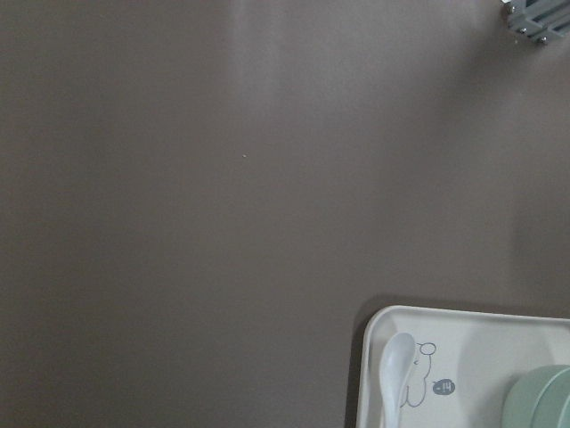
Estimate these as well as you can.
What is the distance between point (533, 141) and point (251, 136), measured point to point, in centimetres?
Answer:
33.9 cm
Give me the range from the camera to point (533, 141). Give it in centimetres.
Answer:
48.0 cm
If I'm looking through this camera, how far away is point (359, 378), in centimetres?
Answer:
38.6 cm
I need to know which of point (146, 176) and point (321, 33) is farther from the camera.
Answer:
point (321, 33)
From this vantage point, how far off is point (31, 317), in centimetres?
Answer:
29.7 cm
